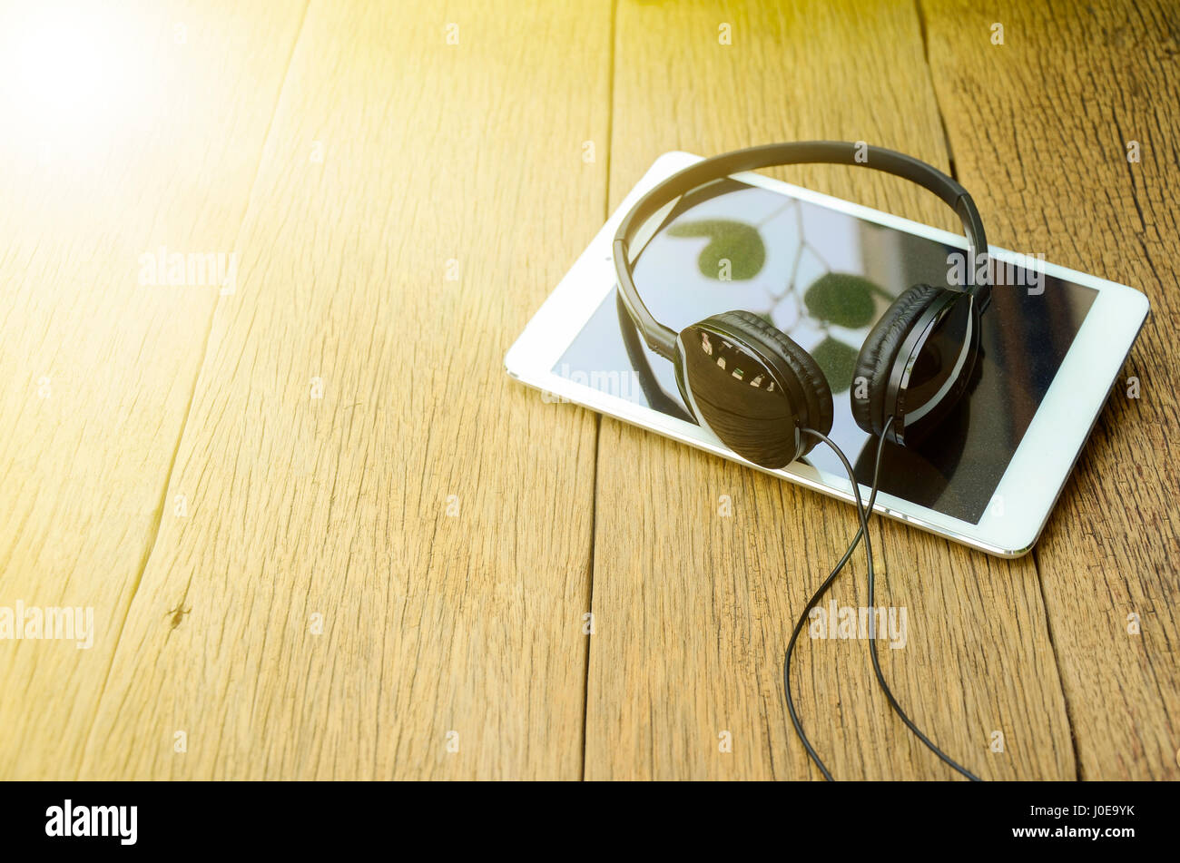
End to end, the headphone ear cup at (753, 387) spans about 57mm.
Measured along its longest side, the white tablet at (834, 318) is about 207mm.
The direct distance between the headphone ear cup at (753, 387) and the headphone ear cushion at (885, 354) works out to 46mm.
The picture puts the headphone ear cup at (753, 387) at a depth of 436mm.
